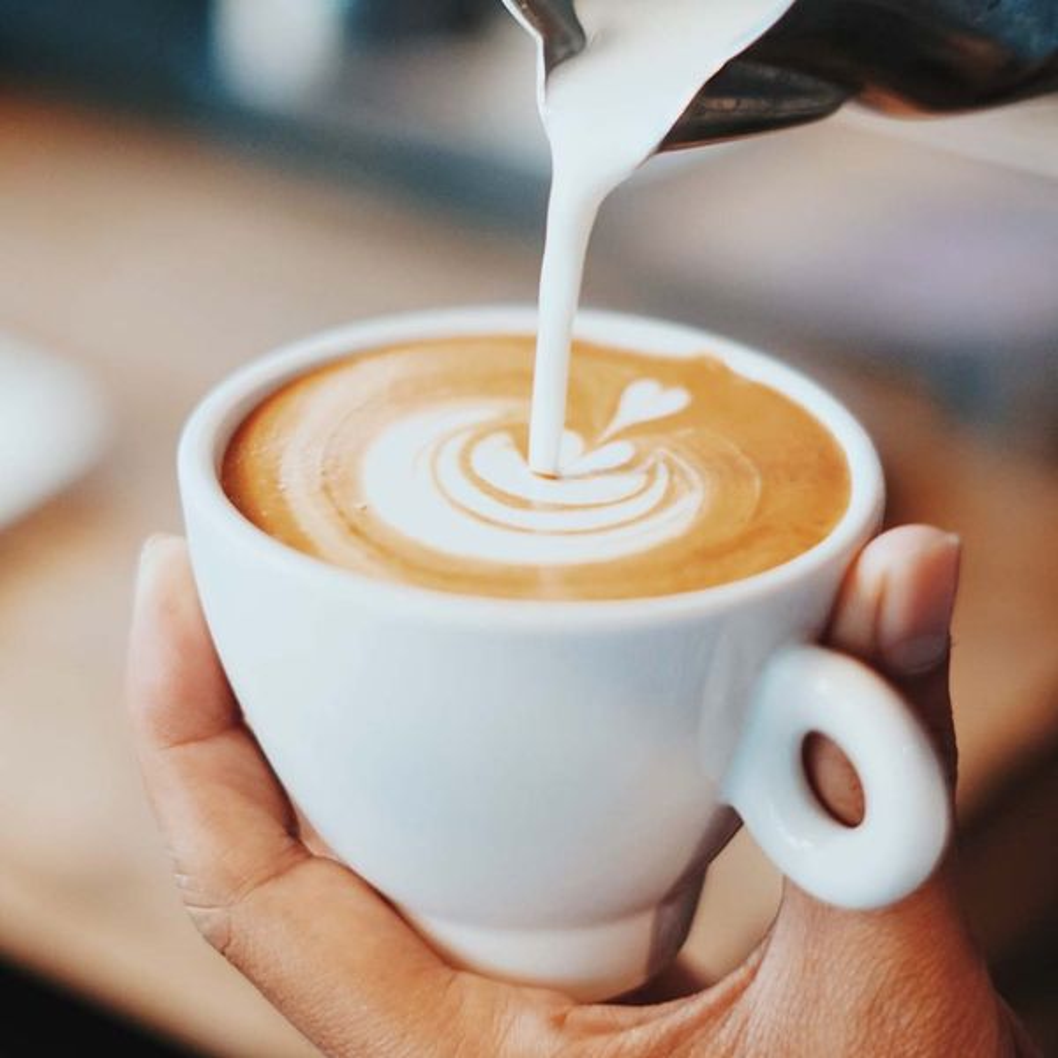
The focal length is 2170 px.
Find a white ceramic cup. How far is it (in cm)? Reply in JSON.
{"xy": [561, 715], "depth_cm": 27.4}
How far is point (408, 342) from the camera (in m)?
0.36
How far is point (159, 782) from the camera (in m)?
0.34
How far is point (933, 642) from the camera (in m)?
0.29
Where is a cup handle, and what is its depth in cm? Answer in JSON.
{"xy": [879, 766], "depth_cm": 26.9}
